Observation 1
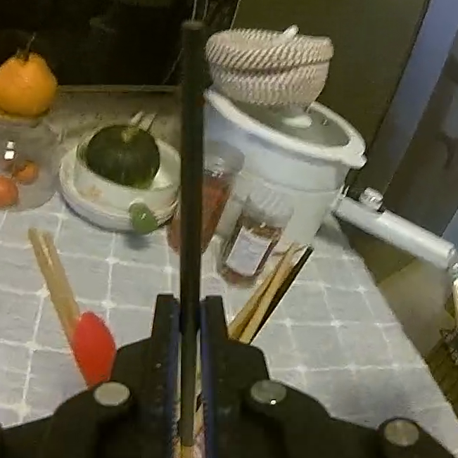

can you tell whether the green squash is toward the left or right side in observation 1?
left
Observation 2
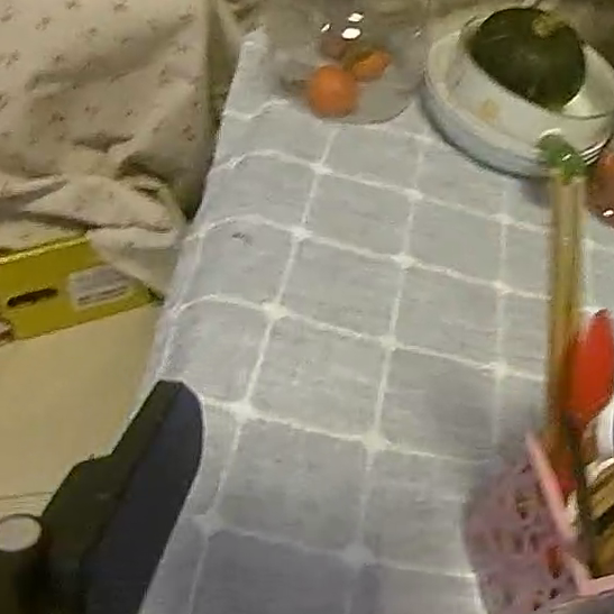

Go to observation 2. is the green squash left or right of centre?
right
